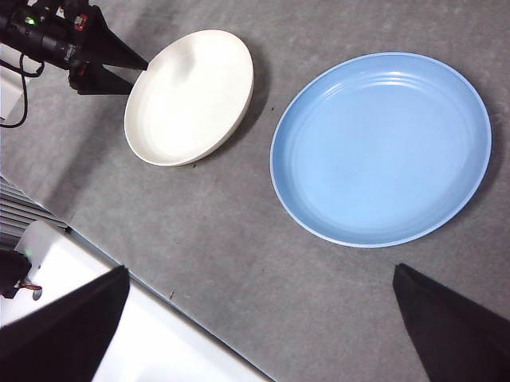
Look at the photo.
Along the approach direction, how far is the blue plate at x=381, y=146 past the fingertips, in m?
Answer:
0.240 m
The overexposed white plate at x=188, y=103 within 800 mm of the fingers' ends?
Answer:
yes
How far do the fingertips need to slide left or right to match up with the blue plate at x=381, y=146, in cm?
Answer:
right: 11.7 cm
